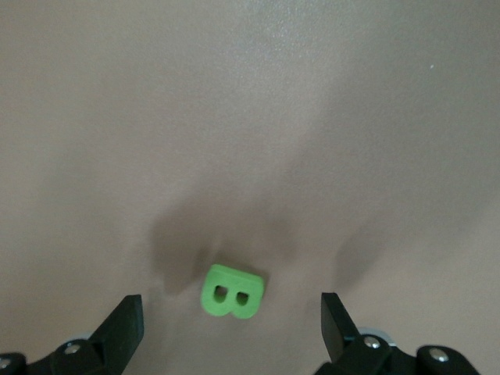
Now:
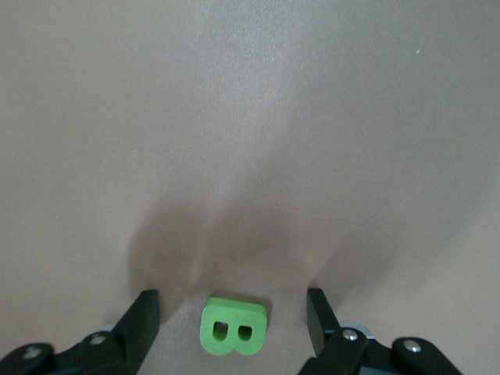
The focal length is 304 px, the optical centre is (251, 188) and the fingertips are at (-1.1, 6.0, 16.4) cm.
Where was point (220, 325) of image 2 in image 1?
[221, 289]
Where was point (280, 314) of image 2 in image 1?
[276, 286]
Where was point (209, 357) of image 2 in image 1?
[207, 316]
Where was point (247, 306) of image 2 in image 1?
[247, 276]
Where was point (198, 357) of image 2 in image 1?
[197, 315]
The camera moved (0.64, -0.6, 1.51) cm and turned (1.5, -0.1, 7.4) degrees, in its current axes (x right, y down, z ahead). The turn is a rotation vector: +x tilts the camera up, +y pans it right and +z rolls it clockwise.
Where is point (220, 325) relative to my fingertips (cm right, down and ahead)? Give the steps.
In image 1: (221, 289)
Lens distortion: small
With the camera's turn undone = (221, 289) rotated by (-1.5, 0.1, -7.4) degrees = (235, 301)
Parallax in y = 301 - 325 = -24 px
Pixels from centre = 301 - 188 = 113 px
Depth = (focal length × move down - pixels from centre × move ahead) / parallax = (304 × (-0.6) - 113 × 1.51) / (-24) = (-182.4 - 170.63) / (-24) = -353.03 / (-24) = 14.7 cm
Right of the camera = (x - centre x) × depth / focal length = (220 - 251) × 14.7 / 304 = -1.5 cm
Down from the camera = (y - centre y) × depth / focal length = (325 - 188) × 14.7 / 304 = 6.6 cm
From the fingertips = (right, down, depth) - fingertips = (-1.5, 6.6, 14.7) - (-1.1, 6.0, 16.4) = (-0.4, 0.6, -1.7) cm
Between the fingers? yes
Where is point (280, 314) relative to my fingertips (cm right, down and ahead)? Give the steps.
In image 1: (276, 286)
Lens distortion: small
With the camera's turn undone = (276, 286) rotated by (-1.5, 0.1, -7.4) degrees = (290, 291)
Parallax in y = 291 - 314 = -23 px
Pixels from centre = 291 - 188 = 103 px
Depth = (focal length × move down - pixels from centre × move ahead) / parallax = (304 × (-0.6) - 103 × 1.51) / (-23) = (-182.4 - 155.53) / (-23) = -337.93 / (-23) = 14.7 cm
Right of the camera = (x - centre x) × depth / focal length = (280 - 251) × 14.7 / 304 = 1.4 cm
Down from the camera = (y - centre y) × depth / focal length = (314 - 188) × 14.7 / 304 = 6.1 cm
From the fingertips = (right, down, depth) - fingertips = (1.4, 6.1, 14.7) - (-1.1, 6.0, 16.4) = (2.5, 0.1, -1.7) cm
Between the fingers? maybe
